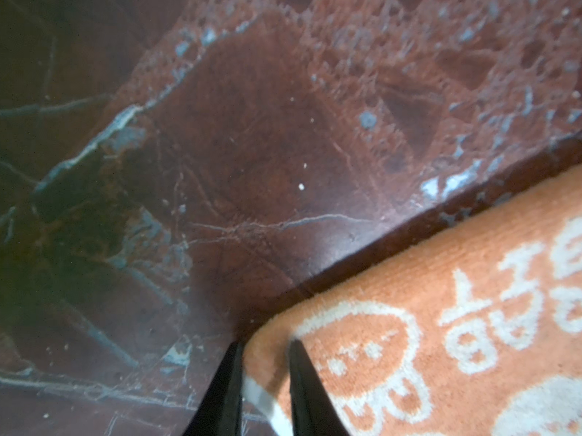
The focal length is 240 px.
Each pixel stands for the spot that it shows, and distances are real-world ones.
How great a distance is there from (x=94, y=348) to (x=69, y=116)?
7.9cm

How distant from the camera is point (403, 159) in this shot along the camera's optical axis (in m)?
0.082

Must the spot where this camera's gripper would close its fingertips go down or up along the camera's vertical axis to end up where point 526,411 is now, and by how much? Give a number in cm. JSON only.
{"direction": "down", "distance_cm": 2.5}

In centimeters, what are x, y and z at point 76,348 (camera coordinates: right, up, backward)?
(-8.3, -4.7, -8.7)

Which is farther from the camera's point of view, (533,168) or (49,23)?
(533,168)

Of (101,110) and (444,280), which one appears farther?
(444,280)

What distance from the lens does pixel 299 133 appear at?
0.075 m

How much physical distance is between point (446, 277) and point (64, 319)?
0.138 metres

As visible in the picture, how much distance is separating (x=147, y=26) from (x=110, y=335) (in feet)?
0.324

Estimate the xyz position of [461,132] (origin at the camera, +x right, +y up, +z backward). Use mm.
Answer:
(52, 25, -81)

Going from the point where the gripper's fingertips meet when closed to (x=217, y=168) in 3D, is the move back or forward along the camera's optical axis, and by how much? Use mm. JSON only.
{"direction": "back", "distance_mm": 19}

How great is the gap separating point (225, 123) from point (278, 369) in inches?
3.33

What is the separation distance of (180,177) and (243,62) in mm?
37

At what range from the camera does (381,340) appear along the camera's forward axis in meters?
0.094

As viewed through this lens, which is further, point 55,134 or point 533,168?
point 533,168

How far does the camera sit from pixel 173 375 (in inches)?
3.76

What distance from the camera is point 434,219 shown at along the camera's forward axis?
89 millimetres

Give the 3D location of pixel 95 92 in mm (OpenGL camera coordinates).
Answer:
(-56, 34, -65)

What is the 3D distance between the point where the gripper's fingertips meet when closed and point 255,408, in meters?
0.029

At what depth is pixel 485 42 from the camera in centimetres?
7.5

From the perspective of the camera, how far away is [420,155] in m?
0.082

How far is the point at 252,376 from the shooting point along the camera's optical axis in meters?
0.094

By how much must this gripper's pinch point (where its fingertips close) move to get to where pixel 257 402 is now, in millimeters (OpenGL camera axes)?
(-3, -18, -3)

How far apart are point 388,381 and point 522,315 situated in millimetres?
52

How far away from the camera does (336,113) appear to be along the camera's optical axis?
0.247 ft
